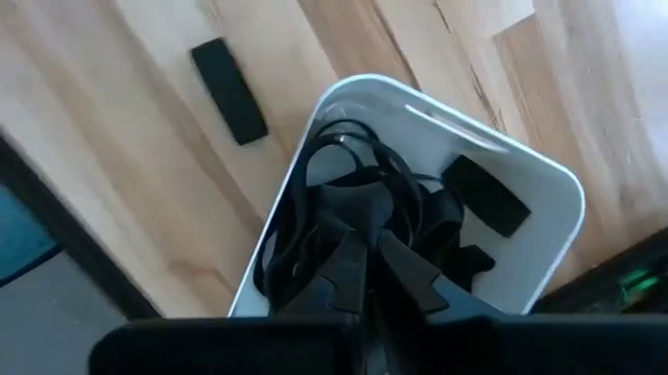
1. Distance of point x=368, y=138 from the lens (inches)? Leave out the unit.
7.8
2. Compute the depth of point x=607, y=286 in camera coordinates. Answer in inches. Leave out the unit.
10.1
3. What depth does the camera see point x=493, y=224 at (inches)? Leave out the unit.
7.9
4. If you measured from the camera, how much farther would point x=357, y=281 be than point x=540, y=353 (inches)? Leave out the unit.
1.4
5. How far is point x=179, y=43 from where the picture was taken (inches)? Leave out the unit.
7.6
